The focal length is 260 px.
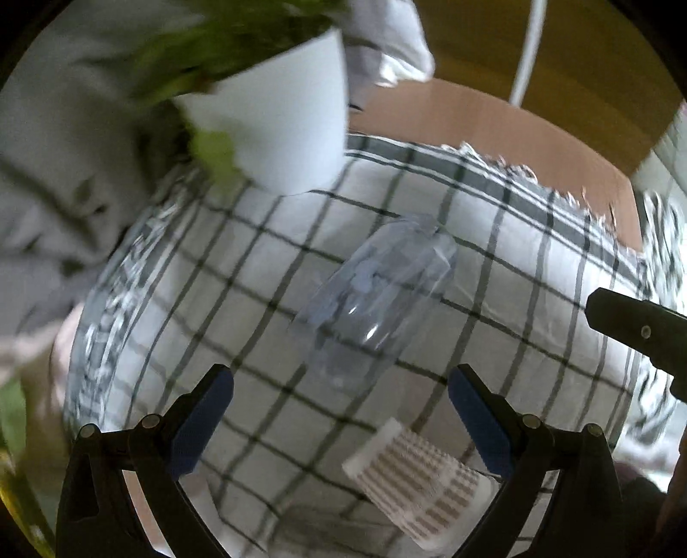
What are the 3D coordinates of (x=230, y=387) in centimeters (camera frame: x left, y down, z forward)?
(4.7, 4.1, 10.0)

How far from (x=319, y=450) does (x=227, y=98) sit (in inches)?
10.49

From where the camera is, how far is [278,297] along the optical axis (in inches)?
9.12

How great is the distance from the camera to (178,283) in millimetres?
254

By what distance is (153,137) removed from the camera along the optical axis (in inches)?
8.38

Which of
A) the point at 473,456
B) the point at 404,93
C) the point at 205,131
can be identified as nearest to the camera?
the point at 205,131

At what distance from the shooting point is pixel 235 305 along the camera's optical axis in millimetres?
236

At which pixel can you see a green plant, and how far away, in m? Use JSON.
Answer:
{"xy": [284, 125], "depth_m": 0.165}

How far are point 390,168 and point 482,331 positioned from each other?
0.183m

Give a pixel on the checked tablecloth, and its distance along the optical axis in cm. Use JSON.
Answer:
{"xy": [515, 266], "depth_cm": 20.3}

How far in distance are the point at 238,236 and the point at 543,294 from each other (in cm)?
30.8

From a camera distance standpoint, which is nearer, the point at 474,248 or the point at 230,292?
the point at 474,248

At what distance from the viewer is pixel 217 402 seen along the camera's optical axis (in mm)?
88

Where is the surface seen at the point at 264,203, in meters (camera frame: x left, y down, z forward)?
(0.082, -0.093, 0.265)

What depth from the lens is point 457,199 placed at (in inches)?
9.09

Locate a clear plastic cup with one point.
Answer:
[374, 301]

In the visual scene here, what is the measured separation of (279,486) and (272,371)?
109mm

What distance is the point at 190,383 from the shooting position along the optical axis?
0.220 m

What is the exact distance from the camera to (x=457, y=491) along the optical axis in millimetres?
113

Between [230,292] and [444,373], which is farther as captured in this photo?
[230,292]
